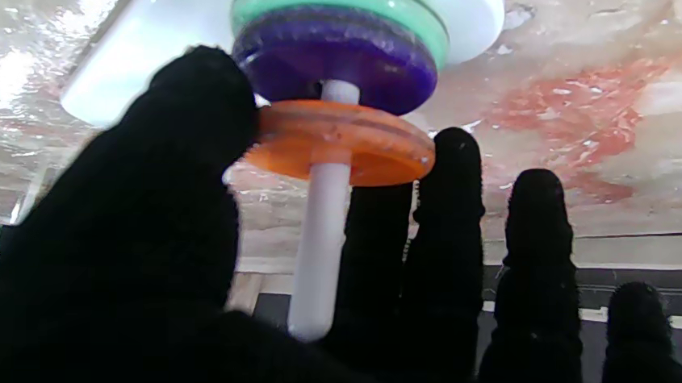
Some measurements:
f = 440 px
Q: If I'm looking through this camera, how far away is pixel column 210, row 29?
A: It's roughly 16 centimeters from the lens.
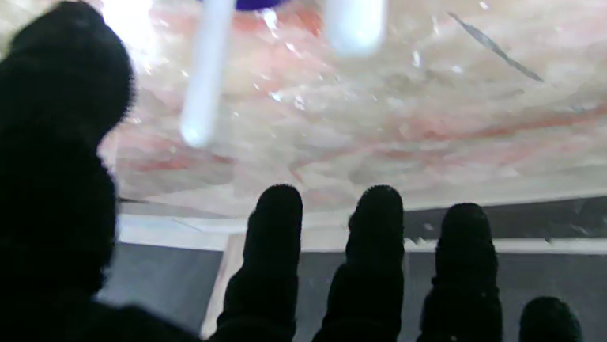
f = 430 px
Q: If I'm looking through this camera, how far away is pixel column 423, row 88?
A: It's roughly 32 centimeters from the lens.
